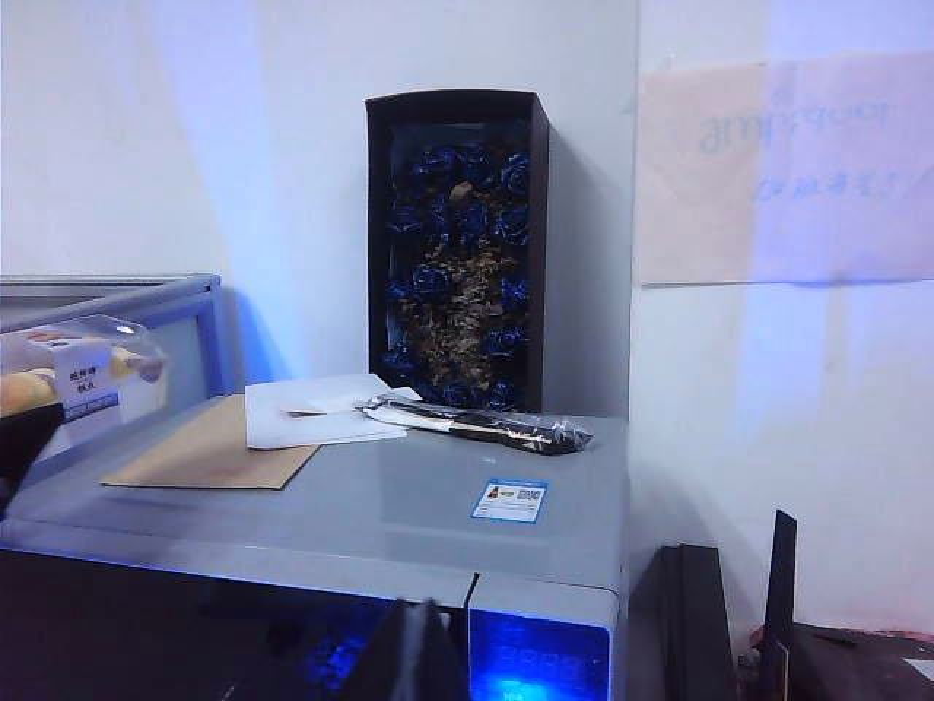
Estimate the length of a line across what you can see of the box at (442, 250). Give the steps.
Real span ≈ 22.5 cm
Endpoints: (368, 250), (545, 250)
Apparent span = 545 - 368 = 177 px
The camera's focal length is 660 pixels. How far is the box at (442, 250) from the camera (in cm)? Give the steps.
Distance = focal length · real span / apparent span = 660 · 22.5 / 177 = 83.9 cm
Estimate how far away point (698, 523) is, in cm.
76.7
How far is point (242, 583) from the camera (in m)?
0.392
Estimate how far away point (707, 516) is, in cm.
76.2
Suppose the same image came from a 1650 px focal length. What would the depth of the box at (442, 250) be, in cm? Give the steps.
Distance = focal length · real span / apparent span = 1650 · 22.5 / 177 = 209.7 cm
